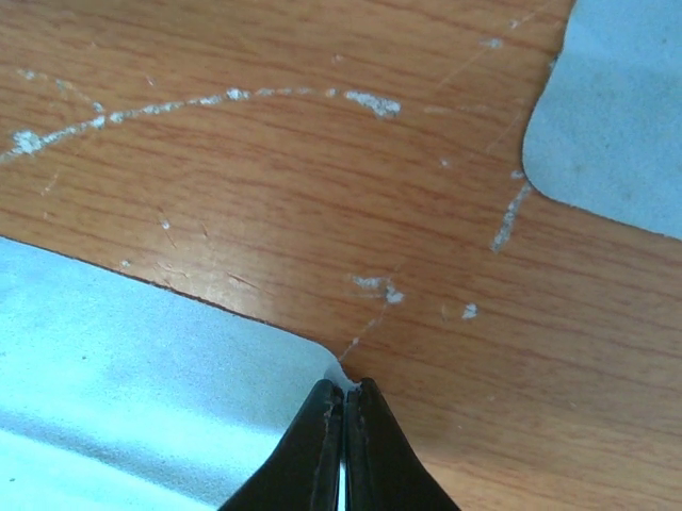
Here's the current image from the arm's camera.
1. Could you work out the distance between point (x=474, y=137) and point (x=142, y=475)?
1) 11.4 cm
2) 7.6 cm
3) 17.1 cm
1
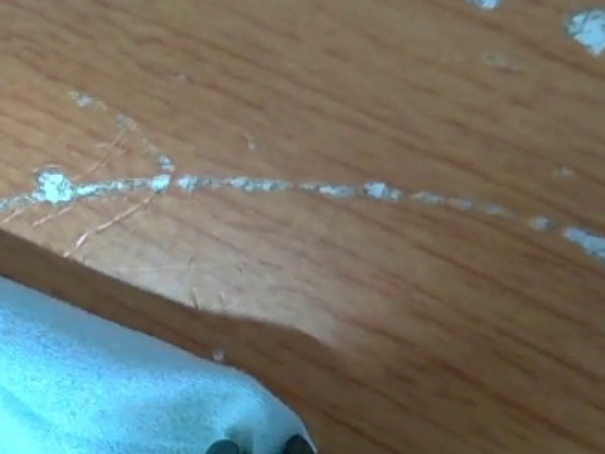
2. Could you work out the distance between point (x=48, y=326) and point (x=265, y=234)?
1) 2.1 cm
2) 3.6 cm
2
